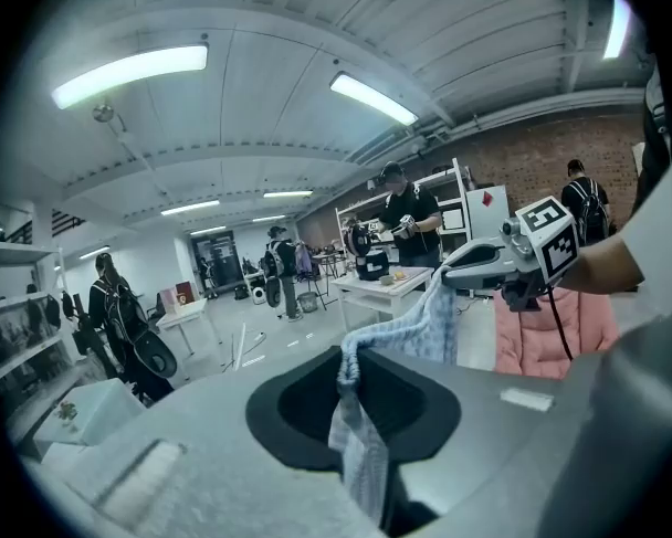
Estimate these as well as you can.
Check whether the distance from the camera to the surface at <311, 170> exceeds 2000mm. yes
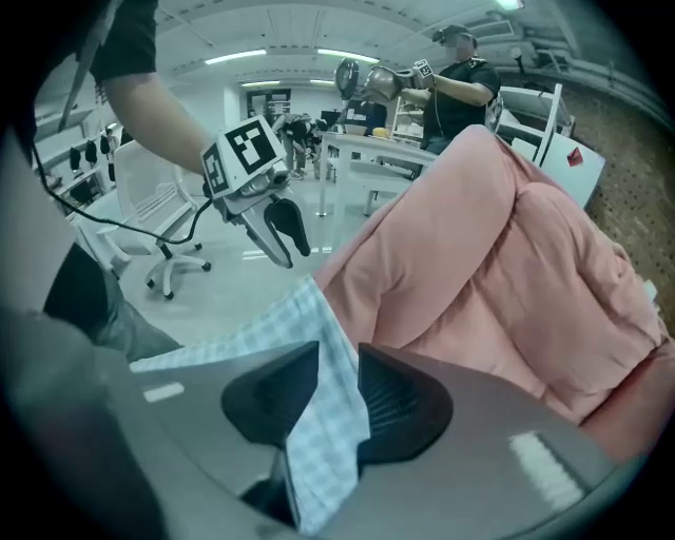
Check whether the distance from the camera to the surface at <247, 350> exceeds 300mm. no
